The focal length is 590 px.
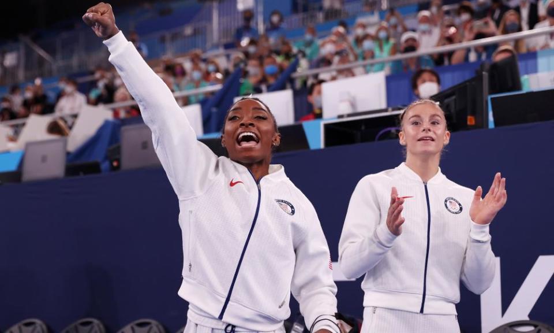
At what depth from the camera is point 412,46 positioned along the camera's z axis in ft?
24.9

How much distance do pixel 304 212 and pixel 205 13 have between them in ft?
48.0

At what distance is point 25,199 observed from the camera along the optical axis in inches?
193

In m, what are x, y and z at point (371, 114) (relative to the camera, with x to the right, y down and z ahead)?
(0.69, -0.38, 4.31)

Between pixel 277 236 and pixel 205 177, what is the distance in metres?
0.35

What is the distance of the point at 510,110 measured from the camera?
3865 millimetres

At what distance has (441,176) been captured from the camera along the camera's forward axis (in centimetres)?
280

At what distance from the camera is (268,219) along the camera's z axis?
216cm

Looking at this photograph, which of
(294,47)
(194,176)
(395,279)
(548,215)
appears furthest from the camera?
(294,47)

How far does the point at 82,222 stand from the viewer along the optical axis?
470 centimetres

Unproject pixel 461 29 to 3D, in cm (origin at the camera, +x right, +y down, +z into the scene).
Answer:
(257, -191, 823)

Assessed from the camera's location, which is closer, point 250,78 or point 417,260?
point 417,260

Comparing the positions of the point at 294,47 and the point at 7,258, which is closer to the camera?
the point at 7,258

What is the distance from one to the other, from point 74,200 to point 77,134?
9.16 ft

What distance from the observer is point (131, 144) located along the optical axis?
5137mm

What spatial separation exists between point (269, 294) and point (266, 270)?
0.29 feet

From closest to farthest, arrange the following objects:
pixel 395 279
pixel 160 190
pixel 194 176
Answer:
pixel 194 176 < pixel 395 279 < pixel 160 190

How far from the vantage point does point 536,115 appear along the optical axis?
149 inches

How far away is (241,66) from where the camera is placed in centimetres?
859

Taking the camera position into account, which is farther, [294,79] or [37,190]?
[294,79]

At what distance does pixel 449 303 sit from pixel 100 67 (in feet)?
39.2

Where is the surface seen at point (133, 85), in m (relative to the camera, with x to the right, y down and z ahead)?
(-0.50, -0.28, 2.05)

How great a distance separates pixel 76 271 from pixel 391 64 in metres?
5.28
